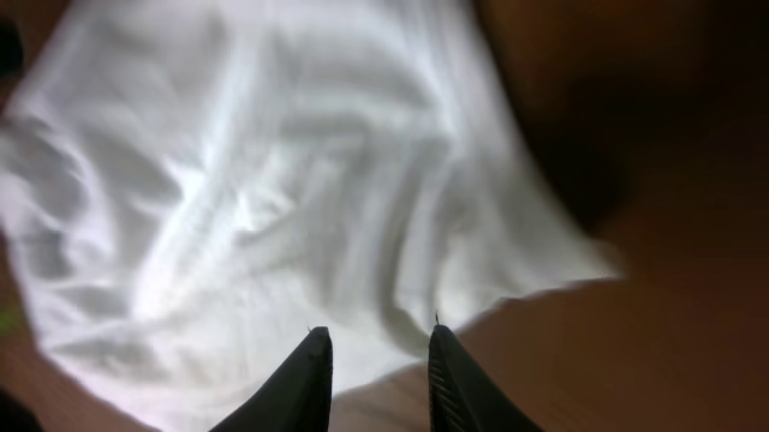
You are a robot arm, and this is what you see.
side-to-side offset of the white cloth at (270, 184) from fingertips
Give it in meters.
left: 0.051m
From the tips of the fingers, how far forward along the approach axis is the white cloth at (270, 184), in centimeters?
approx. 9.6cm
